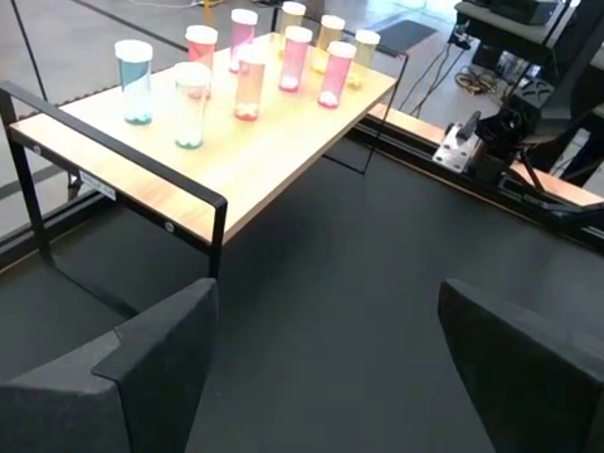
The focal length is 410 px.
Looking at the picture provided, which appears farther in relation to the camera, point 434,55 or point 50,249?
point 434,55

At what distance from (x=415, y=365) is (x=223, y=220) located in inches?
10.24

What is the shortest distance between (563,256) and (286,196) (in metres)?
0.401

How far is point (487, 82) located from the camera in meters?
3.403

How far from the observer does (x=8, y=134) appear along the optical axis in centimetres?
30.9

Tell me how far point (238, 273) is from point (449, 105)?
3103 millimetres

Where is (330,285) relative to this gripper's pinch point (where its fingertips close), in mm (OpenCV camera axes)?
(25, 45, 347)

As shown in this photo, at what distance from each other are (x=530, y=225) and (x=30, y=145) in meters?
0.644

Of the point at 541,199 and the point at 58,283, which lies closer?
the point at 58,283

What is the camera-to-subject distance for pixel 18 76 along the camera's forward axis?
2282 millimetres

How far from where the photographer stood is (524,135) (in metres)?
0.582

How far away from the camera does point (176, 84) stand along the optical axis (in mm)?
299

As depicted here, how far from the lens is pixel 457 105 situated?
3.163 m

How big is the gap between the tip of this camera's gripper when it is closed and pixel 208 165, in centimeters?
23.7

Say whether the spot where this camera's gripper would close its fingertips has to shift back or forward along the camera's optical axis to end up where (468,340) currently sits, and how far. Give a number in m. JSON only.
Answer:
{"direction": "back", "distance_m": 0.018}

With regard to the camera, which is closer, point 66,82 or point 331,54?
point 331,54

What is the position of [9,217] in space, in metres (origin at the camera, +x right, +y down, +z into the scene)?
(-1.130, -0.037, 1.521)

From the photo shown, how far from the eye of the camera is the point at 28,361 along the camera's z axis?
12.66 inches

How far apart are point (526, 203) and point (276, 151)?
1.509 ft

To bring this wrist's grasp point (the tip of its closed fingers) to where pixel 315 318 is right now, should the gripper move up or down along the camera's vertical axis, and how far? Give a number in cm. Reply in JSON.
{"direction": "down", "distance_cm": 7.5}

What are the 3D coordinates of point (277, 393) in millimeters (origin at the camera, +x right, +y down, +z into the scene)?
(-21, 144, 350)

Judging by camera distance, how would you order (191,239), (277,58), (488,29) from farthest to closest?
(488,29) > (277,58) > (191,239)

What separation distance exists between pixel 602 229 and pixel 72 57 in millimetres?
2944

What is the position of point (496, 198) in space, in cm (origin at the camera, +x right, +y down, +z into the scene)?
(30.3, -4.4, 64.5)

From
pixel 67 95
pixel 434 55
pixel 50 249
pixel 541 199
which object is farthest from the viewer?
pixel 434 55

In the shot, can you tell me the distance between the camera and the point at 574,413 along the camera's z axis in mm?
63

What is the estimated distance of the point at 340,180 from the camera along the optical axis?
2.013ft
